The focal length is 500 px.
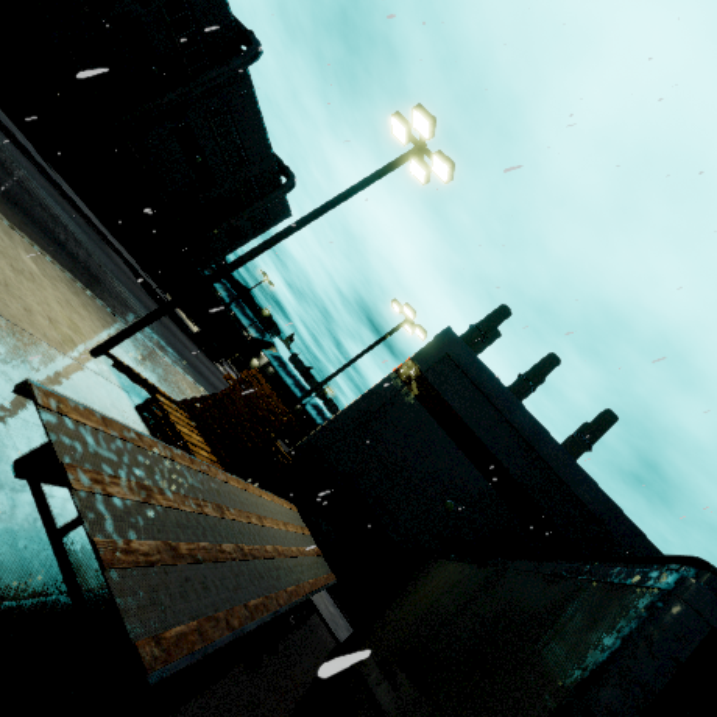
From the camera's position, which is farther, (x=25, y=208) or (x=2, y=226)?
(x=25, y=208)

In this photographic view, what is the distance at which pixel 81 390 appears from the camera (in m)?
9.72

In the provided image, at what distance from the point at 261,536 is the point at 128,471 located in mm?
3634

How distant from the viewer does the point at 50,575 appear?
208 inches

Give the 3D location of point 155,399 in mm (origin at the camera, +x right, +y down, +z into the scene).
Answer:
(-4681, 926, 12173)

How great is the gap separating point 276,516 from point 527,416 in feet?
48.6

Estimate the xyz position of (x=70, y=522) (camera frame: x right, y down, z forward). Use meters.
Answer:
(-3.09, 1.76, 5.82)

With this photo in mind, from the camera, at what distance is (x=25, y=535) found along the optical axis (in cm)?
535

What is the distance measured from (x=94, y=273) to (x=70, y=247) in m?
1.35

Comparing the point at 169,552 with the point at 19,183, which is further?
the point at 19,183

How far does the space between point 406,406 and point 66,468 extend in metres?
19.4

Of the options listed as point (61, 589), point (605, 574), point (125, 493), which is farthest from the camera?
point (61, 589)

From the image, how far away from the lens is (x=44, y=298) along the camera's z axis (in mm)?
11505

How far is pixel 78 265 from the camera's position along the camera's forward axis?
19.8 metres

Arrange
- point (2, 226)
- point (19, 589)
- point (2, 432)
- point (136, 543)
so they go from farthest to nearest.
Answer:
point (2, 226), point (2, 432), point (19, 589), point (136, 543)

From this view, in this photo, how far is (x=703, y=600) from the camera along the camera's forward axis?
2.17 m

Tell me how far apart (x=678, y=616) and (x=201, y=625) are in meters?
3.26

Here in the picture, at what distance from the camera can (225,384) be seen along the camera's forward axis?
46.2 m

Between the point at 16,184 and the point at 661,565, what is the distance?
2342 cm

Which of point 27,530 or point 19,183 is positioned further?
point 19,183

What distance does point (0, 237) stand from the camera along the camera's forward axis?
11.6 m

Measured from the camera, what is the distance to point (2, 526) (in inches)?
202

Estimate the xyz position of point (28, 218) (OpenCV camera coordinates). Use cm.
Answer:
(-1083, -468, 1731)
